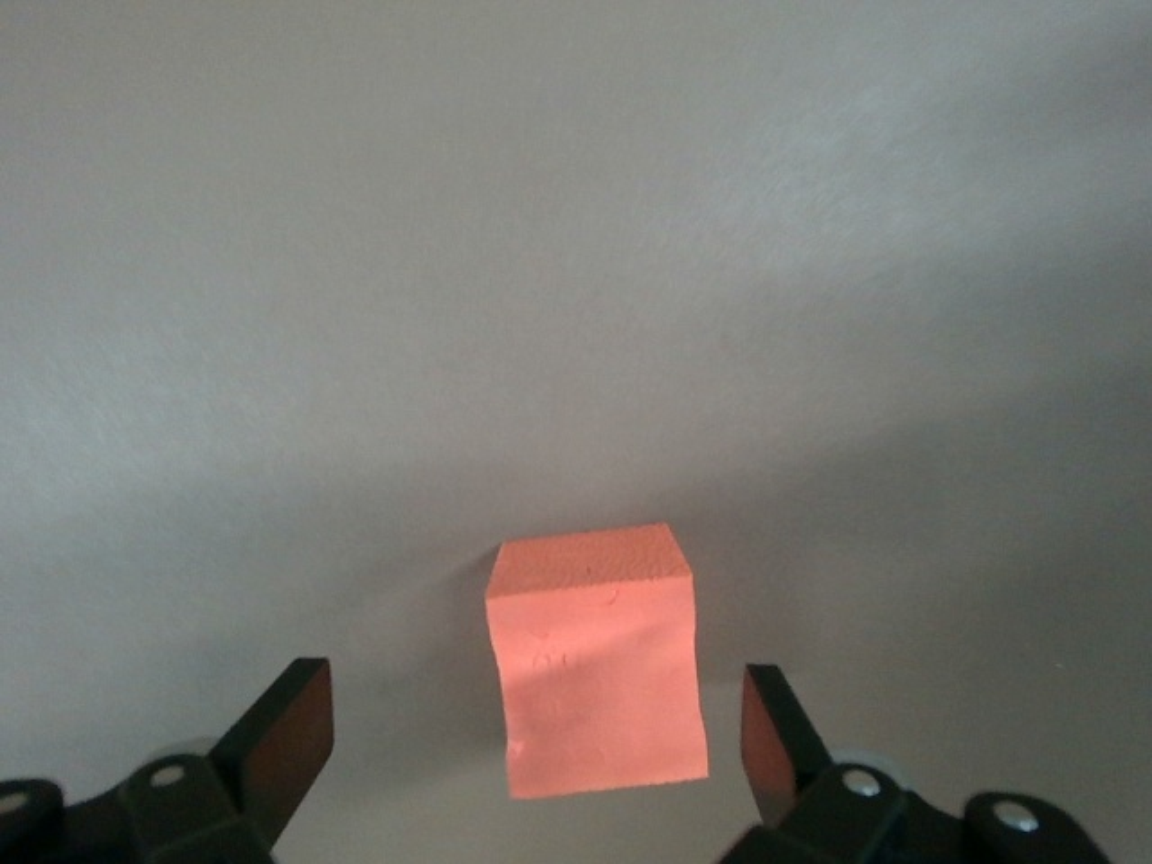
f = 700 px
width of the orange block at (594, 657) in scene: 2.1 in.
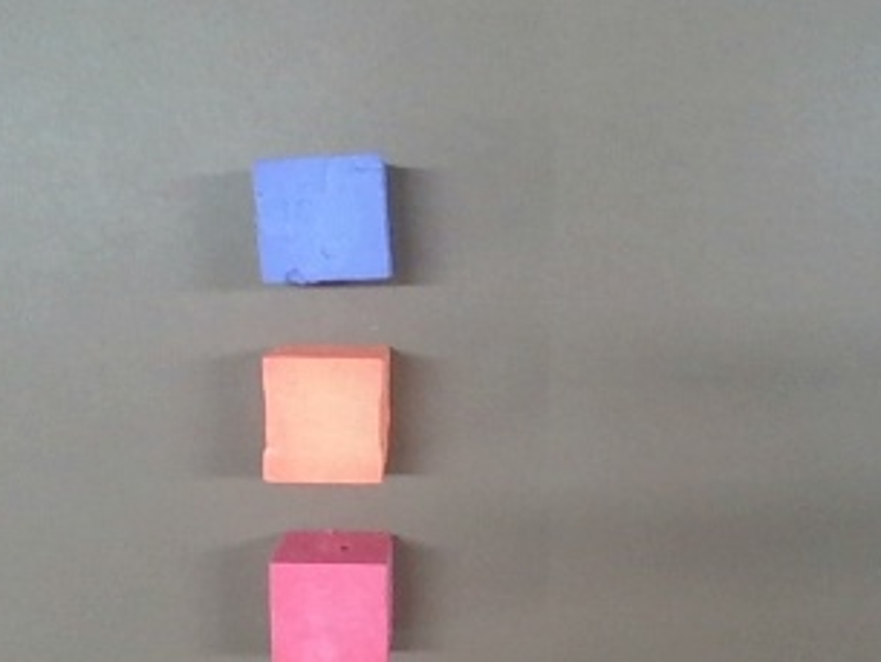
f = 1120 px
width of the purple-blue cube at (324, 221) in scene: 2.6 in.
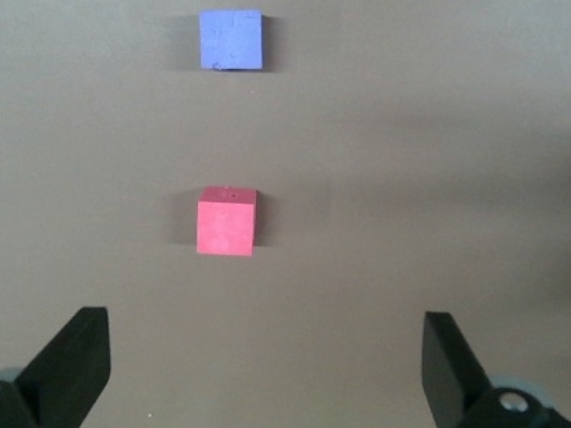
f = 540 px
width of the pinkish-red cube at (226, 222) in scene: 2.5 in.
